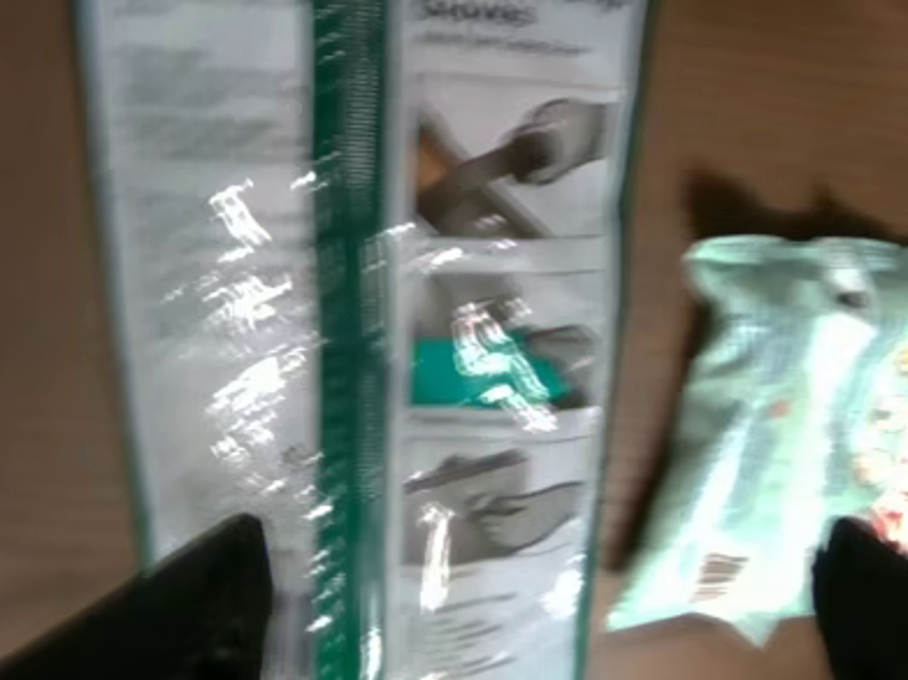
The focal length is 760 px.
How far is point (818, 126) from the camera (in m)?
0.21
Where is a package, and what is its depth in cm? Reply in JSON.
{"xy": [363, 31], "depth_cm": 17.3}
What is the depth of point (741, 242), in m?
0.20
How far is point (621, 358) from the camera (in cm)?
22.3
